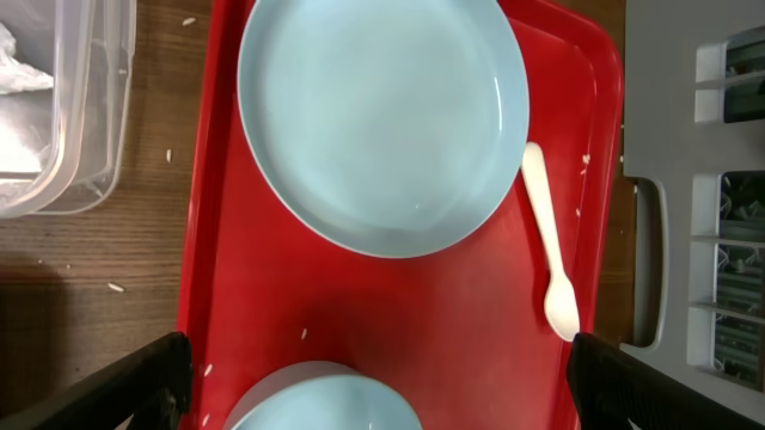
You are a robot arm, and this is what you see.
Q1. How far forward along the approach axis does the grey rack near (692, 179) sit relative to the gripper's fingertips? Use a full sentence.
A1. In the pointing direction, the distance still to close between the jaws and the grey rack is 0.205 metres.

Q2. how far ahead of the gripper tips is the white plastic spoon along its axis
Use a full sentence.
A2. The forward distance from the fingertips along the gripper's pointing direction to the white plastic spoon is 0.184 metres.

Q3. which direction should the robot hand go, and how much, to face the round light blue plate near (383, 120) straight on
Use a full sentence.
A3. Lining up the fingers on the round light blue plate means moving them 0.000 metres to the right and 0.020 metres up.

Q4. Along the tool's pointing axis, how far past the tip is the red tray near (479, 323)? Use a full sentence.
A4. The gripper's remaining advance to be level with the red tray is 0.149 metres.

Q5. Checking: how far is the round light blue plate from my camera right now? Use a full sentence.
A5. Relative to the camera, the round light blue plate sits at a depth of 0.239 metres.

